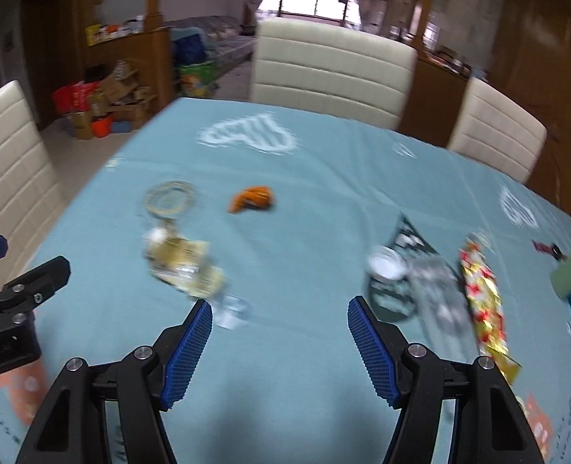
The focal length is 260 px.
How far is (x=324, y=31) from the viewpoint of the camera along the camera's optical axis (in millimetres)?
472

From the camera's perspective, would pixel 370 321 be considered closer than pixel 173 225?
Yes

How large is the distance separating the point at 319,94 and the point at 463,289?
54.8 cm

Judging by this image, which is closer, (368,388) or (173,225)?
(368,388)

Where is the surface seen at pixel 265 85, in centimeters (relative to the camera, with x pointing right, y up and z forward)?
(-4.9, 37.2, 57.4)

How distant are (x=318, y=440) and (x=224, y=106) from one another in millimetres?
563

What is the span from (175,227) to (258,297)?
0.123 meters

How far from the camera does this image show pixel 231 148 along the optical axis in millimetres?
371

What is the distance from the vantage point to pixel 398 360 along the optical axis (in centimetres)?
6.9

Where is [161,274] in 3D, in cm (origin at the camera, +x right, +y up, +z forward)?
(-11.5, -4.0, 21.7)

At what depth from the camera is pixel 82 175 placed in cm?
142.6

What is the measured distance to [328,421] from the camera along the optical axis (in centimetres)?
15.8

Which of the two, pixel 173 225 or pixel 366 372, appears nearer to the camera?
pixel 366 372

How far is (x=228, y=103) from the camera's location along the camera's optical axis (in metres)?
0.494

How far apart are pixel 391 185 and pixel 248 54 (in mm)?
4354

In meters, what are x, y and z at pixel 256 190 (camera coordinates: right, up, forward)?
(-0.033, 0.047, 0.289)

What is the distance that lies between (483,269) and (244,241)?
0.966 ft

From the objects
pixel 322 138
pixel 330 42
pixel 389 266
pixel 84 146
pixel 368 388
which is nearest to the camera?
pixel 368 388

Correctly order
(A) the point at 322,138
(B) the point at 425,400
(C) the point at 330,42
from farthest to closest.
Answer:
(C) the point at 330,42, (A) the point at 322,138, (B) the point at 425,400

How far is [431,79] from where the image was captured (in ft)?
4.637

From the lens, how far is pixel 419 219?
12.55 inches

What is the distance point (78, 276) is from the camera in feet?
0.672

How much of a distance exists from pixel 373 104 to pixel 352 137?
21.7cm
